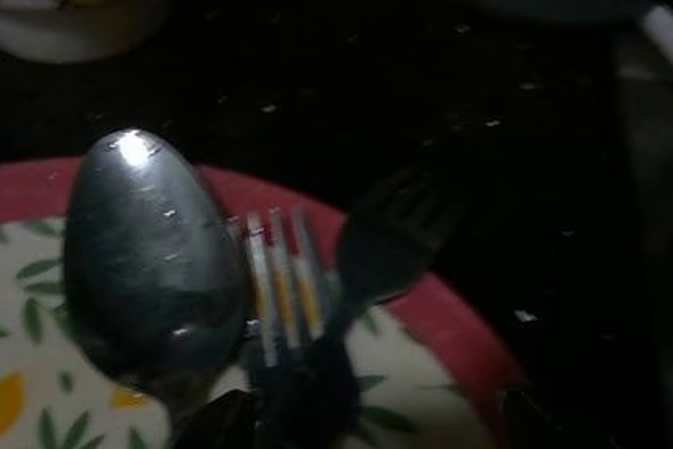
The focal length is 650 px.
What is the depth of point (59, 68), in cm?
22.0
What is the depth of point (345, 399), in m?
0.141
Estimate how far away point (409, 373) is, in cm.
14.5
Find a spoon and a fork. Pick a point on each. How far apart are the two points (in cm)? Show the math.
Spoon: at (154, 266), depth ≈ 13.8 cm
Fork: at (400, 225), depth ≈ 16.3 cm
Gap in the image plane ≈ 5.7 cm
Depth gap = 16.3 - 13.8 = 2.5 cm
Straight-line distance = sqrt(gap in the image plane^2 + depth gap^2) = sqrt(5.7^2 + 2.5^2) = 6.2 cm
